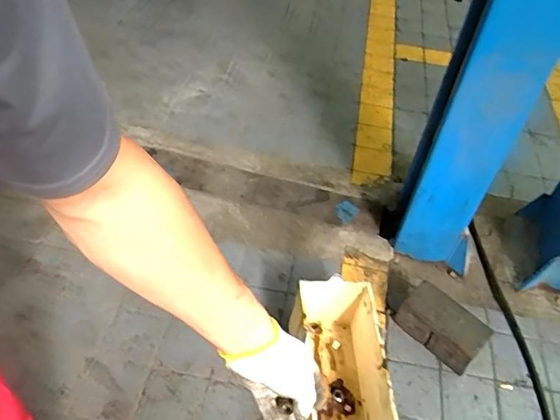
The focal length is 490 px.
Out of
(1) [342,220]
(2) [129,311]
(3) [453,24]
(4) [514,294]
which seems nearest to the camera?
(2) [129,311]

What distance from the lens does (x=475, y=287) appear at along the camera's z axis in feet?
4.969

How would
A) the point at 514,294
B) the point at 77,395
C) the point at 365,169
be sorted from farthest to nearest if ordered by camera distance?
the point at 365,169, the point at 514,294, the point at 77,395

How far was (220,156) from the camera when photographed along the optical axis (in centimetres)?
188.6

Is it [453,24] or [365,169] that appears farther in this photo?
[453,24]

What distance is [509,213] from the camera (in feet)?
5.628

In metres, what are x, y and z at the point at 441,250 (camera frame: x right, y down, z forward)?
(0.488, 0.121, 1.464)

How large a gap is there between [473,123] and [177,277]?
113.3 cm

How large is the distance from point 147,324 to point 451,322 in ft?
2.717

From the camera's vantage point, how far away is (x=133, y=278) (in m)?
0.420

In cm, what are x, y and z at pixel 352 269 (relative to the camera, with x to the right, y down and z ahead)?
(23.0, 18.7, 154.6)

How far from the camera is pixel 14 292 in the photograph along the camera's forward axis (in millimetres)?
1399

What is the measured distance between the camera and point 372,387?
3.782ft

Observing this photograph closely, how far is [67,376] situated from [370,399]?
758 millimetres

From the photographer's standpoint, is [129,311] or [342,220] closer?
[129,311]

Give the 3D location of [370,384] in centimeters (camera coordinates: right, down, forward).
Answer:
(21.8, 42.1, 117.3)

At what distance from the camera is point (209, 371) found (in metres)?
1.284

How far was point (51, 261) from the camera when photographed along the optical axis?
1.463 meters

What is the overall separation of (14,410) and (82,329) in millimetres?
637

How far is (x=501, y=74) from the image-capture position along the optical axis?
1194 mm

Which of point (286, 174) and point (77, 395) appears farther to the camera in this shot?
point (286, 174)

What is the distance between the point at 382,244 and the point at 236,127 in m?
0.798

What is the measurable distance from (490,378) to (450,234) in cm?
41.0
